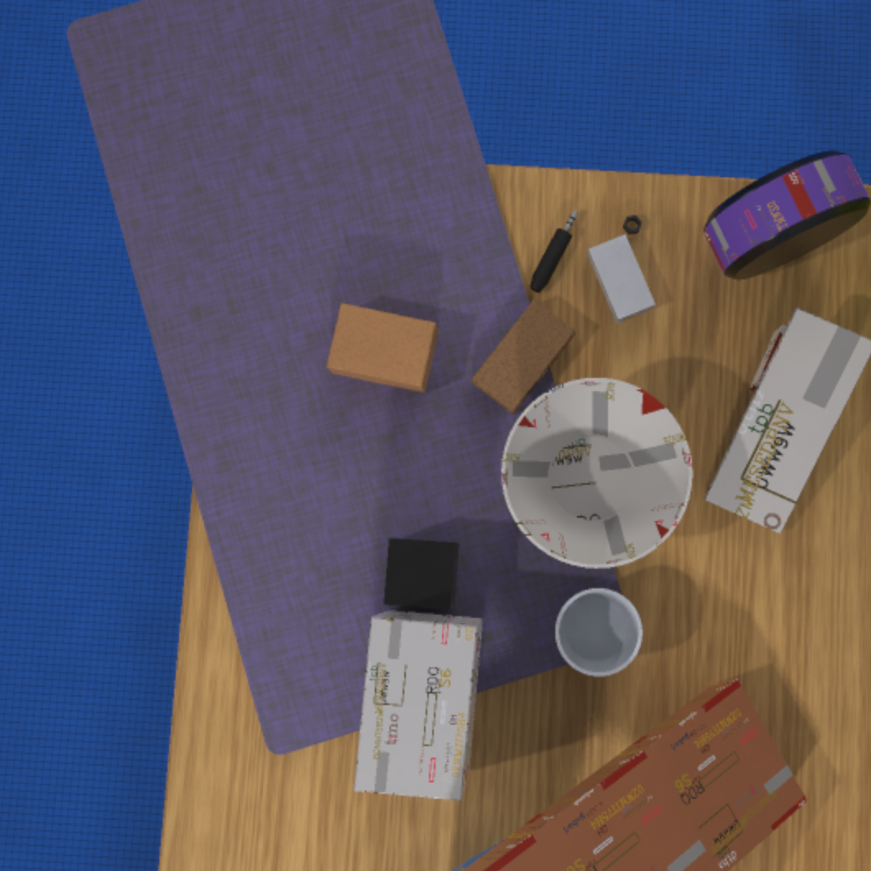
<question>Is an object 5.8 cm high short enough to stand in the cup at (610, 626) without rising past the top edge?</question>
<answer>no</answer>
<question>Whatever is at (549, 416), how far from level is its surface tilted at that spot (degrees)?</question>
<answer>62</answer>
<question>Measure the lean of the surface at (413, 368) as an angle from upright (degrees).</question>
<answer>90</answer>
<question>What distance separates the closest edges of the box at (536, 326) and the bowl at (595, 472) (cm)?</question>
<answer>2.3</answer>
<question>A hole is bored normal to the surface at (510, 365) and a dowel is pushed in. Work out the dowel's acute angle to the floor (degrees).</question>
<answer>90</answer>
